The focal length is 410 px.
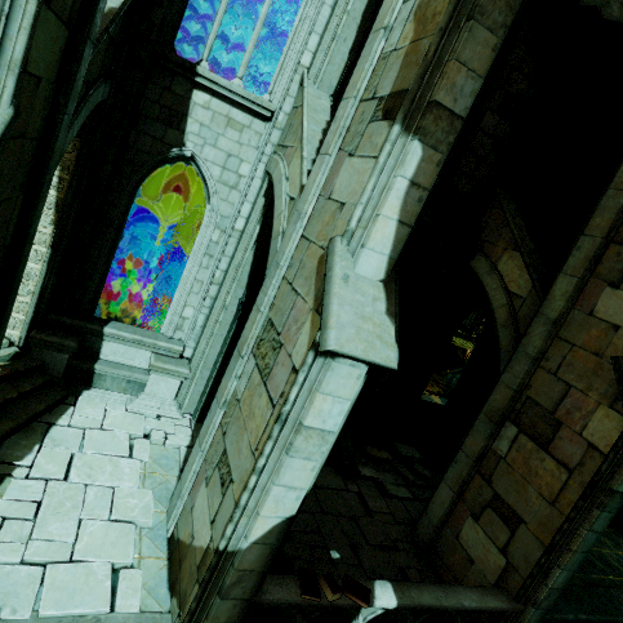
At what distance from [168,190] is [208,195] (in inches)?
321

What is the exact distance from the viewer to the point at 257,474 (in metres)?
5.04

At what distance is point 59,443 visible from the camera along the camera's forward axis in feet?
26.3

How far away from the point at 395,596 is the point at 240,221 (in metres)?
7.65

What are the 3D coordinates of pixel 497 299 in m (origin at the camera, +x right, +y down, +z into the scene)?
(4.35, -0.34, 10.04)

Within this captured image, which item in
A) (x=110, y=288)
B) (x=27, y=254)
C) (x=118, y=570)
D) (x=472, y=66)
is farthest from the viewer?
(x=110, y=288)

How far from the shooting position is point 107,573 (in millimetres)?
6284

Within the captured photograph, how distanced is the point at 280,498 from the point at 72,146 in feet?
23.9

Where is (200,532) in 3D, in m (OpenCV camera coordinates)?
(-1.64, 3.17, 6.25)

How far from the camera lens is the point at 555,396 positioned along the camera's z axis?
8.33 metres

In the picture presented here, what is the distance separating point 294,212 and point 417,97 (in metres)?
2.63

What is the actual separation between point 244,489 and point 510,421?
6.23 meters

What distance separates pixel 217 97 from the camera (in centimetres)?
849

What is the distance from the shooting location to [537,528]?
26.5ft

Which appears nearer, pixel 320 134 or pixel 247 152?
pixel 320 134

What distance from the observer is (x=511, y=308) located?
9.69 metres

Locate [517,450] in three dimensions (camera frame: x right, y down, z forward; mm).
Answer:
(4049, 2694, 8719)

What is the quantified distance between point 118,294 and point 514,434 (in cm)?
1410

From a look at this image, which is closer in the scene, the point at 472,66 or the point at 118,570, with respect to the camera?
the point at 472,66

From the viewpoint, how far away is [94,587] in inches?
238

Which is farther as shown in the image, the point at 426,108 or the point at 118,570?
the point at 118,570

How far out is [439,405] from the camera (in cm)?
1451

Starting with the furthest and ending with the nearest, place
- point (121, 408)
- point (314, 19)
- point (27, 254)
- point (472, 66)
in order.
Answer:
1. point (121, 408)
2. point (314, 19)
3. point (27, 254)
4. point (472, 66)
